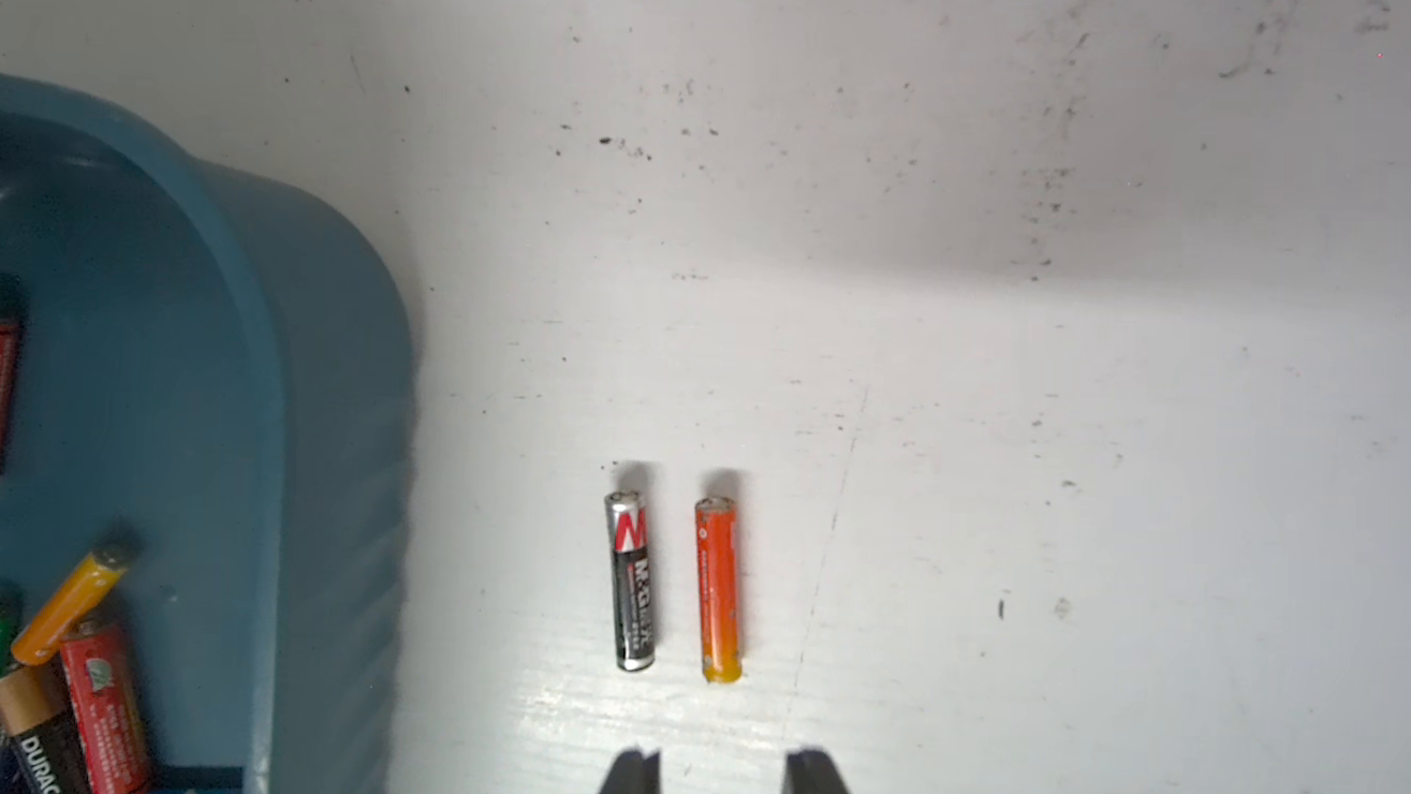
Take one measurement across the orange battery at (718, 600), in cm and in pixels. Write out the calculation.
True span ≈ 4.4 cm
Edge pixels: (715, 497), (721, 681)
Span in the image = √((721 - 715)² + (681 - 497)²) = 184 px
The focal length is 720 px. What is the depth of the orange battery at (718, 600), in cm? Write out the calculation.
Distance from the camera = focal length · true span / span in the image = 720 · 4.4 / 184 = 17.2 cm
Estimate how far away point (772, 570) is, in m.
0.184
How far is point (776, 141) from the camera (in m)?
0.170
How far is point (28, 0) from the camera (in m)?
0.189
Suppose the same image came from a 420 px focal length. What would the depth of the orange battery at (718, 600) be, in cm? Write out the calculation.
Distance from the camera = focal length · true span / span in the image = 420 · 4.4 / 184 = 10.0 cm
